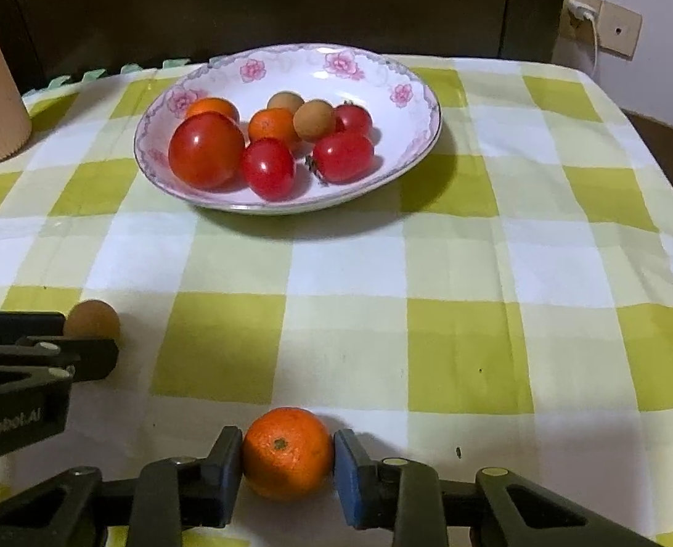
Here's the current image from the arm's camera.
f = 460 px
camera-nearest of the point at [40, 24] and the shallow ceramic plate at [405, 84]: The shallow ceramic plate at [405, 84]
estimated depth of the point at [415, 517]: 71 millimetres
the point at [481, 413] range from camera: 173 millimetres
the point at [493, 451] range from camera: 163 millimetres
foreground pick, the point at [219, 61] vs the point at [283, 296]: The point at [283, 296]
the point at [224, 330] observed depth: 200 millimetres
